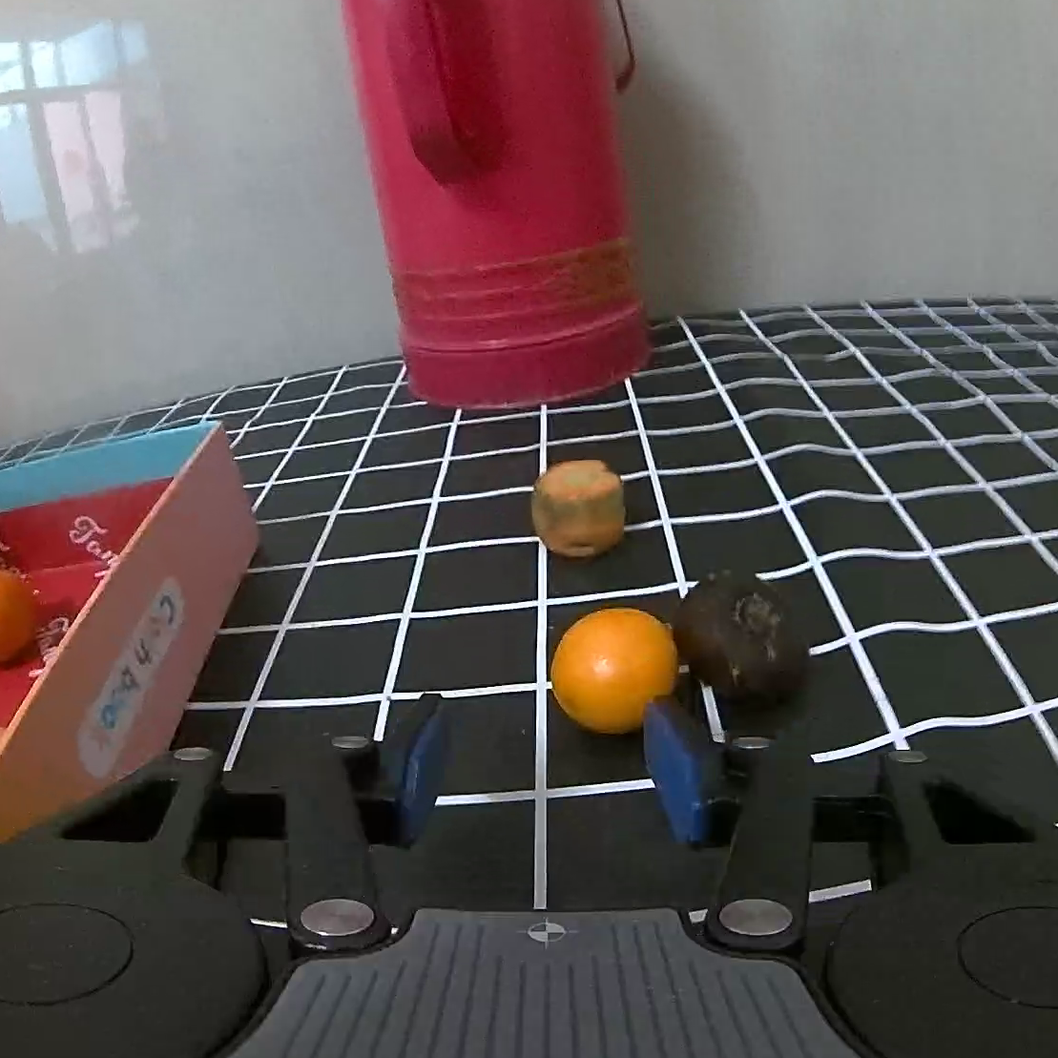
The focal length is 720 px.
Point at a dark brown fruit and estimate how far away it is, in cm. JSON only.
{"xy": [744, 650], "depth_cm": 17.2}
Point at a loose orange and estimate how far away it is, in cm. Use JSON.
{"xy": [612, 669], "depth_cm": 16.8}
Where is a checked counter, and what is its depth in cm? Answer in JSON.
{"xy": [978, 549], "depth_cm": 22.0}
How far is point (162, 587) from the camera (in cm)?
20.1
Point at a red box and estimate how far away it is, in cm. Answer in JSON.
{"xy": [167, 607], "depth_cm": 20.3}
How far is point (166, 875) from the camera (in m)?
0.058
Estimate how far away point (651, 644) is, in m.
0.172
